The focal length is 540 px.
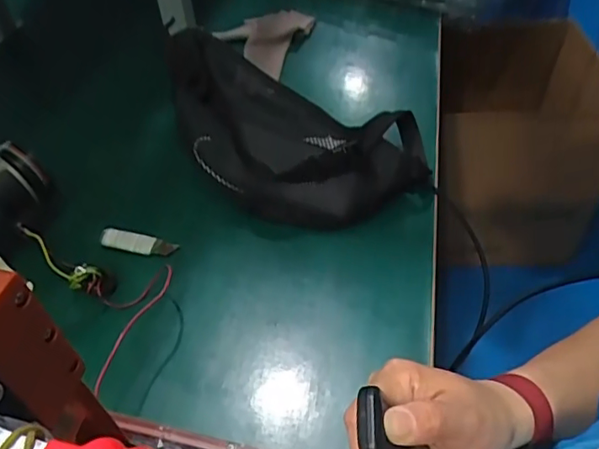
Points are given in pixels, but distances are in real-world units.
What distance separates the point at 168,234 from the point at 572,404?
1.442 feet

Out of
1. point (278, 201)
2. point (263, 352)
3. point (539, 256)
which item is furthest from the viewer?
point (539, 256)

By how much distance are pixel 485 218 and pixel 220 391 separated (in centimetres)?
93.5

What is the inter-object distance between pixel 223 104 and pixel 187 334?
23.9 centimetres

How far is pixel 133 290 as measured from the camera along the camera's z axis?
582mm

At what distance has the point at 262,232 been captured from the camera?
602 mm

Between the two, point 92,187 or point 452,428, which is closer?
point 452,428

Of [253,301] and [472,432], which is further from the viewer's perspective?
[253,301]

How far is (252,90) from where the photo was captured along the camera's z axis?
57.1cm

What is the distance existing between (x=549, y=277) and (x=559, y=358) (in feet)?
4.00

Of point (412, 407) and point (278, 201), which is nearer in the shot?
point (412, 407)

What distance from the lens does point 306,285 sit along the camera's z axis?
56.7 centimetres

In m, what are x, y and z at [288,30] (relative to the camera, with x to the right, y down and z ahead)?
(-0.017, -0.290, 0.806)

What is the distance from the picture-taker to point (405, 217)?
618 millimetres

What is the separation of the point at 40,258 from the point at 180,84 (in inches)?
9.46

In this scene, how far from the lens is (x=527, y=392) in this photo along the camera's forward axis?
0.34 metres

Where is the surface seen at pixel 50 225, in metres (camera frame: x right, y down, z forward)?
(-0.269, 0.001, 0.584)

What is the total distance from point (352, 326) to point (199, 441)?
213 millimetres

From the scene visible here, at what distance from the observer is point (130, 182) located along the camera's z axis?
670 mm

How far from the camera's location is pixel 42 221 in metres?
0.58

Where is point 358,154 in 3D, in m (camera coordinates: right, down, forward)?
(0.063, -0.074, 0.571)

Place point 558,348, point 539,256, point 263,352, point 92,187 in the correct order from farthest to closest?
point 539,256 > point 92,187 > point 263,352 > point 558,348

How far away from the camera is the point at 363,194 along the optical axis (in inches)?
23.72
